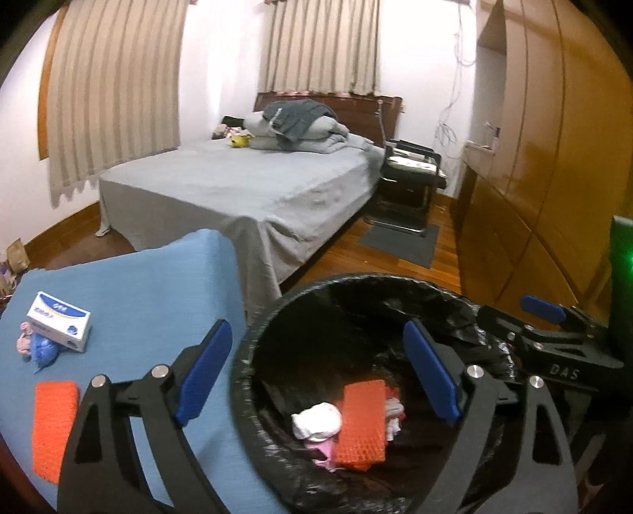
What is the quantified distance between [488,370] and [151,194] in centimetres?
128.1

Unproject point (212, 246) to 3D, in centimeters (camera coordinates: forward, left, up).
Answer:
(45.3, 21.0, 2.7)

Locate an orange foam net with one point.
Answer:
[364, 423]

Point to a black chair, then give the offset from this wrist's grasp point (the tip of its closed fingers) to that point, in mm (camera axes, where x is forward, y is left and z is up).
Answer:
[412, 178], offset (1365, -634, 583)

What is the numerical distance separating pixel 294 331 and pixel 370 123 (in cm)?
242.3

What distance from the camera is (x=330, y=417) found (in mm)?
284

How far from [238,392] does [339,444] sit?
0.154 meters

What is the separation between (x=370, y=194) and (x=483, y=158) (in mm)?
905

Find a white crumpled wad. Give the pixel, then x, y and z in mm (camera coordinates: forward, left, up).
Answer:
[317, 421], at (278, 2, -220)

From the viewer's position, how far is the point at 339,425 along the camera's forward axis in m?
0.275

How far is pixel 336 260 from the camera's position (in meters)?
1.330

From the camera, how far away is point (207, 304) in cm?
31.2

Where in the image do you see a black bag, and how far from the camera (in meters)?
[277,316], 0.291 meters

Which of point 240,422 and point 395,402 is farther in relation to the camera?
point 395,402

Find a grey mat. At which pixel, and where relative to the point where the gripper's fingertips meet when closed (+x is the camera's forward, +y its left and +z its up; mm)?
(400, 241), offset (1444, -552, 156)

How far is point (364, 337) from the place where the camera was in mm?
376

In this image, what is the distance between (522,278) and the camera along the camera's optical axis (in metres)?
0.550

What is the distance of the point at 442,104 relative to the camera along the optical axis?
70.49 inches

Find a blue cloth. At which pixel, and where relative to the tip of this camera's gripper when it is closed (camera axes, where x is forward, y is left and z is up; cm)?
[150, 293], offset (17.7, 25.7, -1.7)

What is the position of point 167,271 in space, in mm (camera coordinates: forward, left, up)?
(355, 255, -20)

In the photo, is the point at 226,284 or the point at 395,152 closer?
the point at 226,284

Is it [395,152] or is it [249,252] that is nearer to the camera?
[249,252]

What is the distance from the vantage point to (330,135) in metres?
1.653
